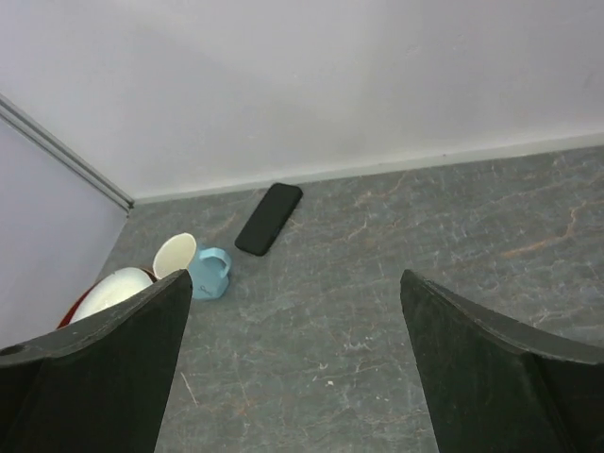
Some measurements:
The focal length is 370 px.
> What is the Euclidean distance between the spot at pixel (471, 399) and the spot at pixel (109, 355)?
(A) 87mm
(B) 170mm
(A) 87mm
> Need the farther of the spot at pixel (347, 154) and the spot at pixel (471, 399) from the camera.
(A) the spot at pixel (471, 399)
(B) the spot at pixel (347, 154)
(B) the spot at pixel (347, 154)
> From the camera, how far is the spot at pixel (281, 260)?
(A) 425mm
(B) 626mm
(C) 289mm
(B) 626mm
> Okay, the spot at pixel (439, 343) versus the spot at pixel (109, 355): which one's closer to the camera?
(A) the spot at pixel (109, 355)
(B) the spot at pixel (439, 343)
(A) the spot at pixel (109, 355)
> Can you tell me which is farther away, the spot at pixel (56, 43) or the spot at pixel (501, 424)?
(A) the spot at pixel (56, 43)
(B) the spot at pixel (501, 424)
(A) the spot at pixel (56, 43)
